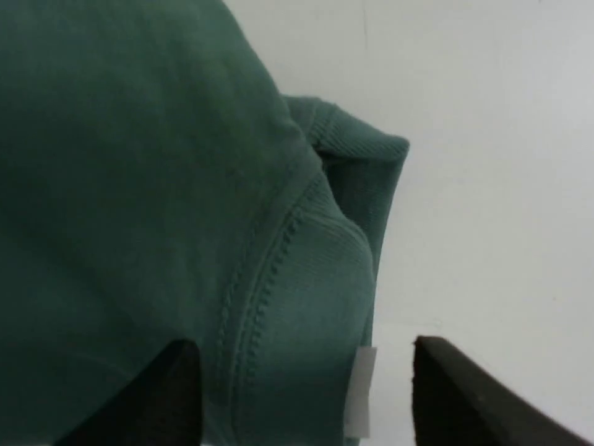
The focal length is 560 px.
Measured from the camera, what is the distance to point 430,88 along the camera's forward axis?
0.145 m

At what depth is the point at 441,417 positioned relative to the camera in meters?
0.098

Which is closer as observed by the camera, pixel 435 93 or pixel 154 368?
pixel 154 368

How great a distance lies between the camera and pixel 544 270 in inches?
5.86

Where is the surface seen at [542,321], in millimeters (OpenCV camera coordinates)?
(66, 26, 152)

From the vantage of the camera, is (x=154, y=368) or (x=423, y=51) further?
(x=423, y=51)

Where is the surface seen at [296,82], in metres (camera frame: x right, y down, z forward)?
(0.000, -0.037, 0.151)

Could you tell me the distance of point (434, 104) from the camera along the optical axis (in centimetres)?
14.5

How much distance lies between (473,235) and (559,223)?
0.070 feet

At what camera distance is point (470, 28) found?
140 mm

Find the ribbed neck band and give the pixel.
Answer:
(306, 292)

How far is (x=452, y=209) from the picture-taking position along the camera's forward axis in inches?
5.91

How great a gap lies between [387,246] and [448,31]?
5.8cm

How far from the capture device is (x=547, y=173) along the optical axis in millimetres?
144

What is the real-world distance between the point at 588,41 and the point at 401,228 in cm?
6.3

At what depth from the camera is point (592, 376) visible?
5.98 inches

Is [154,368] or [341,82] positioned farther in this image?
[341,82]
